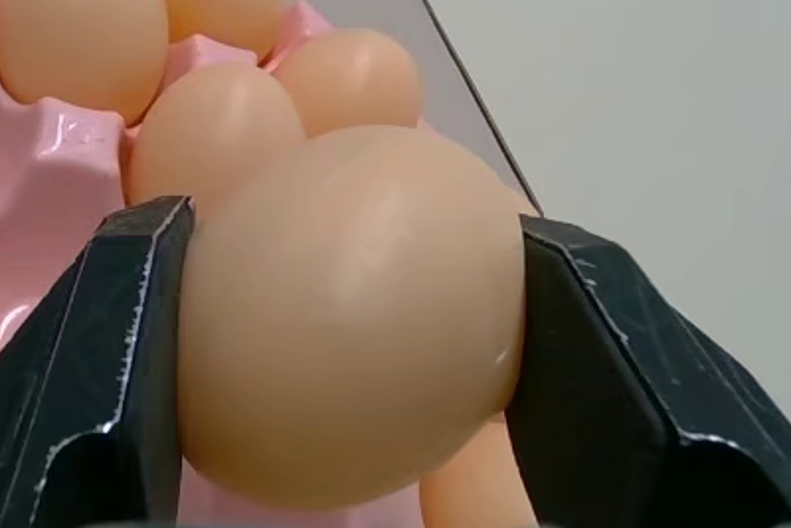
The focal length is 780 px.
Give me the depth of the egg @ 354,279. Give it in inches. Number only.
3.0
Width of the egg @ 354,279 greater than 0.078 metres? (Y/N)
N
